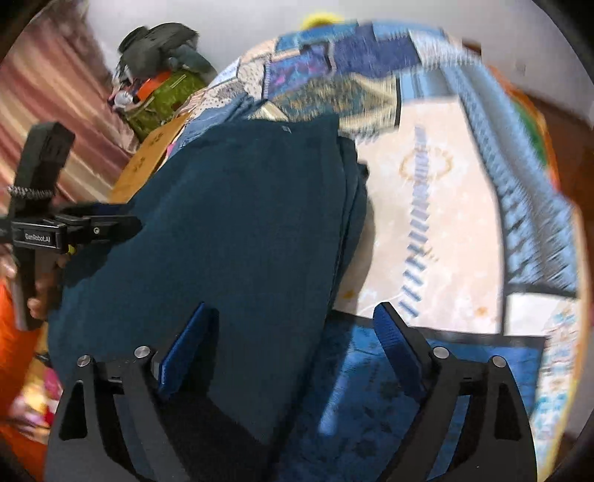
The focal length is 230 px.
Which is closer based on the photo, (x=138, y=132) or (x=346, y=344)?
(x=346, y=344)

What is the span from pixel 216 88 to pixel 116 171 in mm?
1307

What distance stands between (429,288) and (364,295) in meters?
0.04

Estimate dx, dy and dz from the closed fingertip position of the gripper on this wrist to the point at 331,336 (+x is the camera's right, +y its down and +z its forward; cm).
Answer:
(2.5, 2.1, 1.0)

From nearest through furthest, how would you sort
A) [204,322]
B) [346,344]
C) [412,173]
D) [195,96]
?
[204,322] → [346,344] → [412,173] → [195,96]

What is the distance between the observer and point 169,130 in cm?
71.5

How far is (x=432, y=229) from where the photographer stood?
140mm

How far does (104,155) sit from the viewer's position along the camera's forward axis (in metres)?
1.19

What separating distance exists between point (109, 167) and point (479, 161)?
1.95 m

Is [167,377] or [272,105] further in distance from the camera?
[272,105]

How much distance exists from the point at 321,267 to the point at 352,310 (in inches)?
1.61

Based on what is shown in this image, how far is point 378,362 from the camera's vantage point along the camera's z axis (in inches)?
4.49

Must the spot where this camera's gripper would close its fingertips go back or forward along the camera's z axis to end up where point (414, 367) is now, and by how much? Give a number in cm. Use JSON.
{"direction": "back", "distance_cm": 6.5}

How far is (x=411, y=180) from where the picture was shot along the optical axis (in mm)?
171

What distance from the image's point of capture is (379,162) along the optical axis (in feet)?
0.68

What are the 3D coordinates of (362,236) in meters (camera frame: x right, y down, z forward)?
(0.055, -0.008, 0.168)

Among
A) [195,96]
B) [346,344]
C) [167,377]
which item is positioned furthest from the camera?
[195,96]

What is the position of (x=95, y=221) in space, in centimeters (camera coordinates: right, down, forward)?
(-15.3, -2.0, 13.2)

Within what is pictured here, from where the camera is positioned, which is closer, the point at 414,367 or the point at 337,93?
the point at 414,367

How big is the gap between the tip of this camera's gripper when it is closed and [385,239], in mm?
84

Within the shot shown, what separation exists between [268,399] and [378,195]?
0.17 m

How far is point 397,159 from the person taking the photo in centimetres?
19.4

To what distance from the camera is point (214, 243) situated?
0.455 feet

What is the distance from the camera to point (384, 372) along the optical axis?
109 mm

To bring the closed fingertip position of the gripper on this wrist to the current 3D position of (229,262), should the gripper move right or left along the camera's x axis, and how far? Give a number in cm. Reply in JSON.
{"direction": "left", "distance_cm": 3.7}

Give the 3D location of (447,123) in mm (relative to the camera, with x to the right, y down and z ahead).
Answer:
(177, -138, 186)

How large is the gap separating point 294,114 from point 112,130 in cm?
182.2
